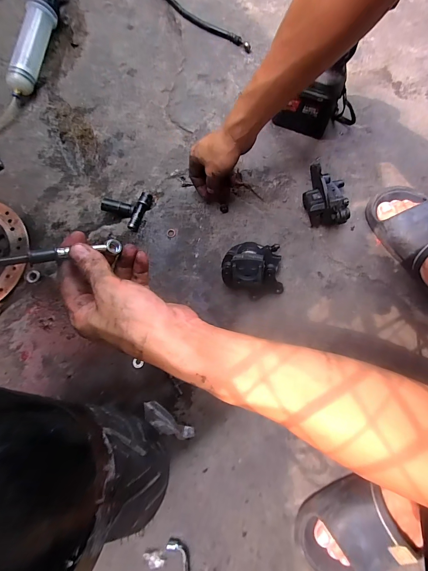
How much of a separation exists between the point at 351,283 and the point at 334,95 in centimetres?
31.5

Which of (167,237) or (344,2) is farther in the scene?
(167,237)

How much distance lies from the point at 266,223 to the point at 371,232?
0.190 metres

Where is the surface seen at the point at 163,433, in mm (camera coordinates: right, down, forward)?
(-77, 231, 489)

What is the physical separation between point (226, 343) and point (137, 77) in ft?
1.988

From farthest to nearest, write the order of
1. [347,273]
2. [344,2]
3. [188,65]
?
[188,65] → [347,273] → [344,2]

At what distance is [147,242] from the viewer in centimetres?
54.0

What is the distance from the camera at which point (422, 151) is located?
1.682 feet

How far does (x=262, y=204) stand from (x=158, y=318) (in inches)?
14.76

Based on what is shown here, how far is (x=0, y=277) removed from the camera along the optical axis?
1.791ft

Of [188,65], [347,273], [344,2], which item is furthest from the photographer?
[188,65]

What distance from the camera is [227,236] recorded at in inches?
20.71

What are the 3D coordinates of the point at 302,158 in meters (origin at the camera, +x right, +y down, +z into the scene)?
(0.171, -0.247, 0.528)

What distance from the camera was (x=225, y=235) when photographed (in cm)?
52.7

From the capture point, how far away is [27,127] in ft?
1.915

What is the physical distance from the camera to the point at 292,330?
0.499 metres

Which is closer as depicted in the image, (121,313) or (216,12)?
(121,313)

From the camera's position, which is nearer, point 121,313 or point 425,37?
point 121,313

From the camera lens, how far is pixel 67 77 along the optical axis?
1.962ft

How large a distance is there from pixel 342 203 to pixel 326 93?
177mm

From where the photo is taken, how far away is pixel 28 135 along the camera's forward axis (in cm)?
58.2

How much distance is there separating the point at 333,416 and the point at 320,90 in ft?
1.521

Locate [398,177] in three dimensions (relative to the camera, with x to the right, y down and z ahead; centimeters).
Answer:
(35.1, -20.7, 50.9)
